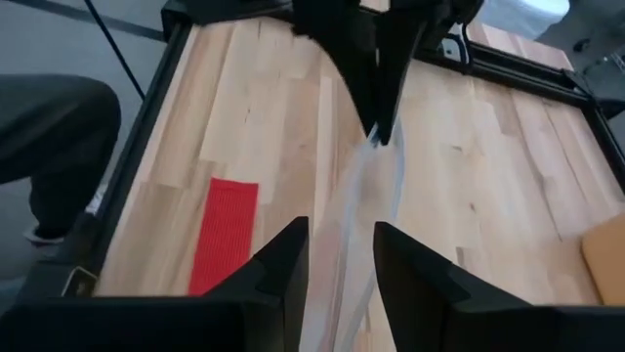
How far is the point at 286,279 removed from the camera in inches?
2.52

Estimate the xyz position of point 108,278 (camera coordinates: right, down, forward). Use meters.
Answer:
(-0.173, 0.084, 0.264)

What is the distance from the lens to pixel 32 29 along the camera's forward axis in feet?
4.362

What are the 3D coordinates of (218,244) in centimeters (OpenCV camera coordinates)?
(-9.2, 6.4, 30.1)

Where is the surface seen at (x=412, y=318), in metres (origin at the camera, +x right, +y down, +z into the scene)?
(0.023, 0.033, 0.074)

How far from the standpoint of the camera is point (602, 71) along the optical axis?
258.4cm

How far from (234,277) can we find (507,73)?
664 millimetres

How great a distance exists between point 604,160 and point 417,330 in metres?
0.691

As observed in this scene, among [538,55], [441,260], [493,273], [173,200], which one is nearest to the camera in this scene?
[441,260]

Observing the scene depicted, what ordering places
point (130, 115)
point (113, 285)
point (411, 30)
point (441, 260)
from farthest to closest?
point (130, 115)
point (113, 285)
point (411, 30)
point (441, 260)

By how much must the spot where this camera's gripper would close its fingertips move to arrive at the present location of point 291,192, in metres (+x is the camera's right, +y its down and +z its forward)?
(-0.036, -0.003, 0.242)

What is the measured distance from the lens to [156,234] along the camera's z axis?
0.290 m

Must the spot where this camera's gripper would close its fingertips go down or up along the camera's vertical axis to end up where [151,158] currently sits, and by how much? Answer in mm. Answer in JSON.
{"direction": "up", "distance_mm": 38}

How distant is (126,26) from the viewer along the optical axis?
148.0 centimetres

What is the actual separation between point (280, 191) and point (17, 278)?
0.997 metres

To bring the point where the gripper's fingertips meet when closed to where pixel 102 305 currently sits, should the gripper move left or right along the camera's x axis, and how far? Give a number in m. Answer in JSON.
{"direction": "left", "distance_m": 0.034}

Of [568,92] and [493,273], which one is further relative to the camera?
[568,92]

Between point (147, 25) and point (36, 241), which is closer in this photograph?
point (36, 241)

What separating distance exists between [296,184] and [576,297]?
381 mm

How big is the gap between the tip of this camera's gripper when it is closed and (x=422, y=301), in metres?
0.043

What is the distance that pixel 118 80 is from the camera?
132.9 centimetres

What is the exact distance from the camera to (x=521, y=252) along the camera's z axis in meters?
0.402

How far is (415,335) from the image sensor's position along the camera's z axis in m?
0.073

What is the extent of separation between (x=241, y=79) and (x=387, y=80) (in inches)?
11.44

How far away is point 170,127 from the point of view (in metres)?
0.347

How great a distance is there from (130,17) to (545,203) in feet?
5.958
